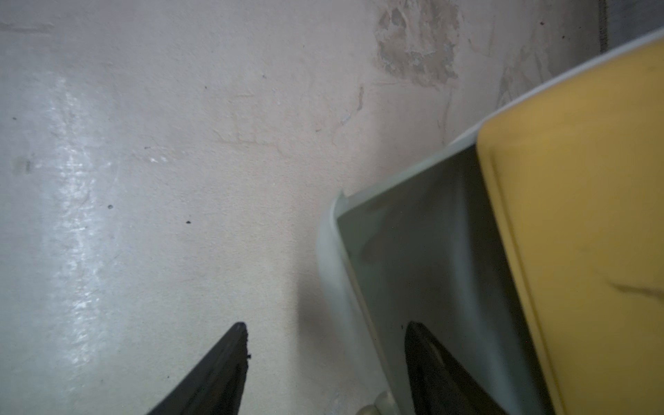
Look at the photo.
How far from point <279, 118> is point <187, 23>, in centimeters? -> Estimated: 7.1 centimeters.
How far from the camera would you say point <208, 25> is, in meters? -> 0.141 meters or so.
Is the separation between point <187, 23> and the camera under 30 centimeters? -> yes
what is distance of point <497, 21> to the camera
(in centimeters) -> 22.4 centimeters from the camera.
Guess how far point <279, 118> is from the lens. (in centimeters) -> Somewhere near 15.5 centimeters.
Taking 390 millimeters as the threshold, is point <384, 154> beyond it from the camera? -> no
